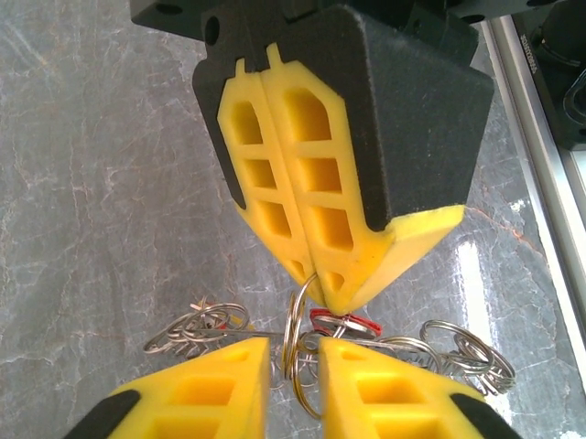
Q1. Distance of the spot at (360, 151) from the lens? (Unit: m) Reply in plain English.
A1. The camera's distance to the spot at (360, 151) comes out to 0.064 m.

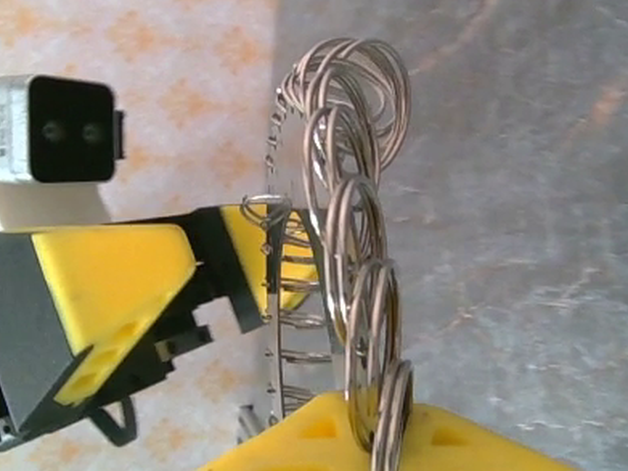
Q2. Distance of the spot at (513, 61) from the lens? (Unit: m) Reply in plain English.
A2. The camera's distance to the spot at (513, 61) comes out to 0.314 m.

